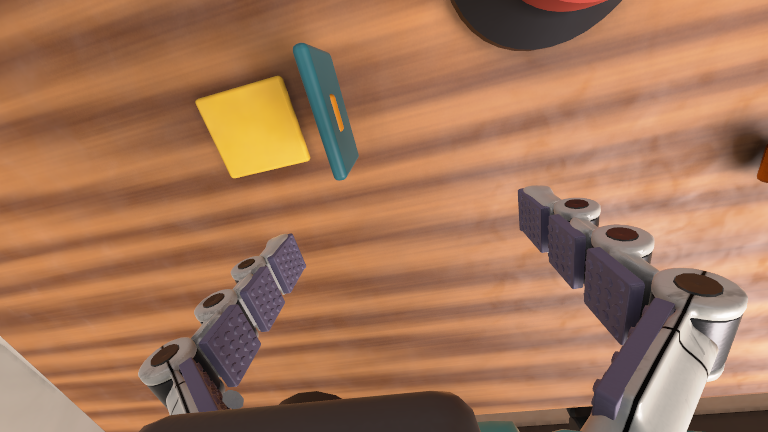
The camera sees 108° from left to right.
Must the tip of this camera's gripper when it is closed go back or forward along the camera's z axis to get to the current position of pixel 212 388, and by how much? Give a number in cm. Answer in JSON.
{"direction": "back", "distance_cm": 6.9}

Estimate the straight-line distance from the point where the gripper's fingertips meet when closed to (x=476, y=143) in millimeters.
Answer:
166

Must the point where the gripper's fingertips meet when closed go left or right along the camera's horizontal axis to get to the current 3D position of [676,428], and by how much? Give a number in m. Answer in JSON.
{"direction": "right", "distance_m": 0.042}

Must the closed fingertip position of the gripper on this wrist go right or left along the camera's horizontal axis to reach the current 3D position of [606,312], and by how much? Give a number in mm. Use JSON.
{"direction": "right", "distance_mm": 55}

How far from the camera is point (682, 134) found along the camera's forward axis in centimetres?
25.8

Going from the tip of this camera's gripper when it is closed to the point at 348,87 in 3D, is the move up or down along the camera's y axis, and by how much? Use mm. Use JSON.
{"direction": "up", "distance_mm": 125}

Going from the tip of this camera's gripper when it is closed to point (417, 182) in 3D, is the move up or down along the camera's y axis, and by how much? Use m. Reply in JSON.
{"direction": "up", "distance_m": 0.042}

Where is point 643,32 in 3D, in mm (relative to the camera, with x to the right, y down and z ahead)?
(208, -147, 227)

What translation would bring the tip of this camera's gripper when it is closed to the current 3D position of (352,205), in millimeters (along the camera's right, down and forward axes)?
(-44, -19, 160)

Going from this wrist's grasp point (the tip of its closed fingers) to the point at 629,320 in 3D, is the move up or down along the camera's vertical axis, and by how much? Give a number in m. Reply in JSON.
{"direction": "down", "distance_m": 0.020}

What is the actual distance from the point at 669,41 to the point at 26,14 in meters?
0.55

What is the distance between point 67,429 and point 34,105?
2.22m

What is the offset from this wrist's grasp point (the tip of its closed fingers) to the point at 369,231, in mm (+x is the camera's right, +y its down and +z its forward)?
(-26, 10, 172)

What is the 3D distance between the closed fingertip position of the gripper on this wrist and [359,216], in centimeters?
16.9

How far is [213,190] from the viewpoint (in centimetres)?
31.2

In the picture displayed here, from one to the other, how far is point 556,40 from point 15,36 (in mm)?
473

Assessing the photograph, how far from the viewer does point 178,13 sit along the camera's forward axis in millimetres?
242

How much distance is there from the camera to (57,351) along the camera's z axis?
17.78 inches

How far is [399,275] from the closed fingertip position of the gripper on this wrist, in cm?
20.7

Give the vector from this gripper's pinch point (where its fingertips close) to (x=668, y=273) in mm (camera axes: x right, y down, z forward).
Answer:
(60, 6, -79)
